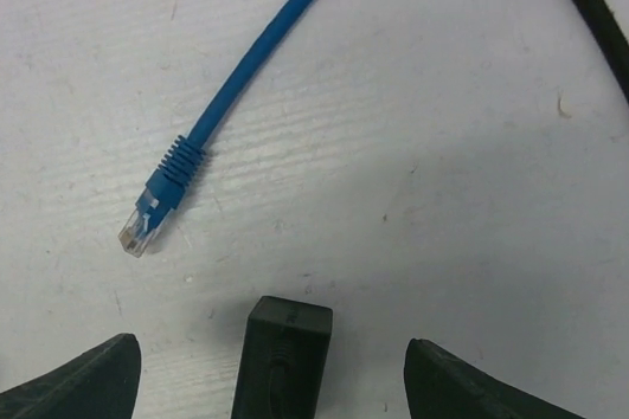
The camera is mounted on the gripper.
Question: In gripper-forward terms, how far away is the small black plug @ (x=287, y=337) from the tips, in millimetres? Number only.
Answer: 7

